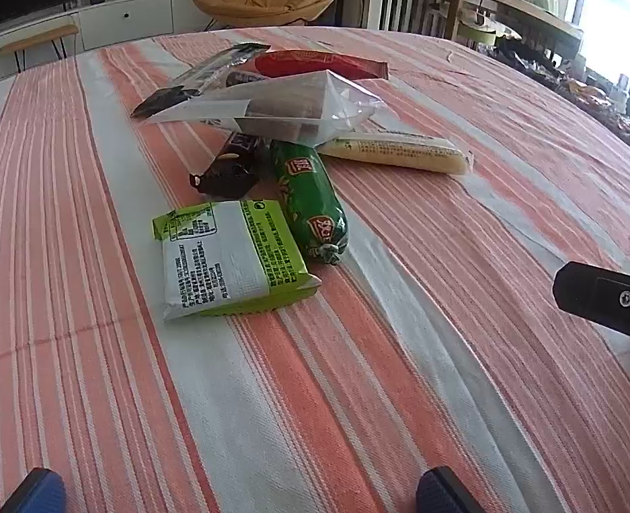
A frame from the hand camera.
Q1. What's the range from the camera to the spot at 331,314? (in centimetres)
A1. 15.1 cm

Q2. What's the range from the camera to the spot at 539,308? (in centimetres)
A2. 17.6 cm

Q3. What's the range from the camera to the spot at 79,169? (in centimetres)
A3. 21.4 cm

